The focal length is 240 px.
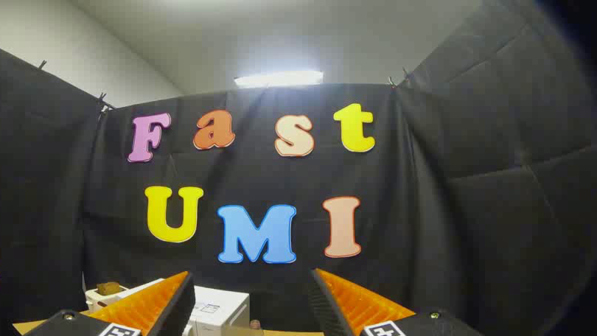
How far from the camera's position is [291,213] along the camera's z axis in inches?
40.31

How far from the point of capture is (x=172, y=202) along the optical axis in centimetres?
102.7

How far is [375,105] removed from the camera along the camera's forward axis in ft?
4.09

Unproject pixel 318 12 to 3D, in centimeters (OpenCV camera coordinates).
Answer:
(32.7, -188.8, 204.6)

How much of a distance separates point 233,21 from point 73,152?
2.19 m

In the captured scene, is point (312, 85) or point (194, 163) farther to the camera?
point (312, 85)

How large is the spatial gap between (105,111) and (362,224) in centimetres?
174.1

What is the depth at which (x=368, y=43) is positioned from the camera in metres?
2.53

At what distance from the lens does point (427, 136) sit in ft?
3.27

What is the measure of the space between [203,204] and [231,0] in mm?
2265

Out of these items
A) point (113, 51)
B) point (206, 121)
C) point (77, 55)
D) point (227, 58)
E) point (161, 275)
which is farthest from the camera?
point (227, 58)

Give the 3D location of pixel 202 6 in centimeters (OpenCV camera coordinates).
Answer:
(-86.1, -192.9, 175.2)

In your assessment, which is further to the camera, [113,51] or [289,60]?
[289,60]

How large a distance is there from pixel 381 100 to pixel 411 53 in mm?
2193

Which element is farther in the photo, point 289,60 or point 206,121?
point 289,60

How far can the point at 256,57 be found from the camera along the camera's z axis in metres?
2.77

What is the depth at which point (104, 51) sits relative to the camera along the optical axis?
5.539ft

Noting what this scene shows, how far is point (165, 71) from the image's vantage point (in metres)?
2.73

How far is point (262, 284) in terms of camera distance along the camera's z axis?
917mm

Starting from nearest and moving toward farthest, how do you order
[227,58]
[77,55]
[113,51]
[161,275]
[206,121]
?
[161,275]
[206,121]
[77,55]
[113,51]
[227,58]

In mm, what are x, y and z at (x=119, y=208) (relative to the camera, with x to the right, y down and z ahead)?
(-943, 243, 981)

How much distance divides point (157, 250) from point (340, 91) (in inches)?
53.96

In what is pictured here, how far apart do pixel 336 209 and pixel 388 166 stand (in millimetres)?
354
